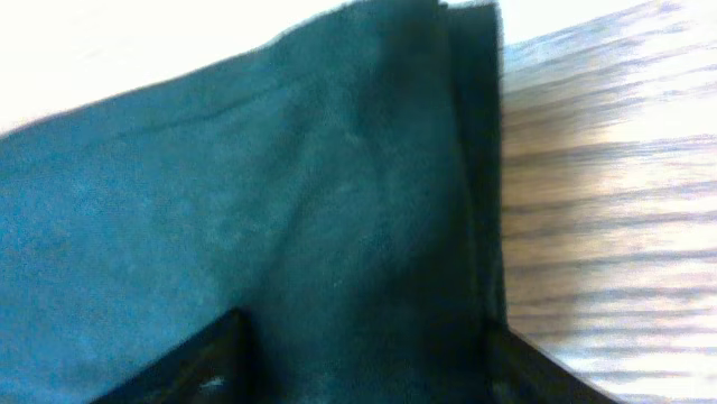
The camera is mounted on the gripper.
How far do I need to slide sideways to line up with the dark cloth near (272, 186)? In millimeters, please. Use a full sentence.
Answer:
With respect to the gripper tips, the lateral displacement of the dark cloth near (272, 186) is 21 mm left.
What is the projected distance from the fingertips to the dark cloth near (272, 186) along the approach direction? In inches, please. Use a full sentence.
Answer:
Ignoring sideways offset, the dark cloth near (272, 186) is ahead of the fingertips along the approach axis by 0.6 in.
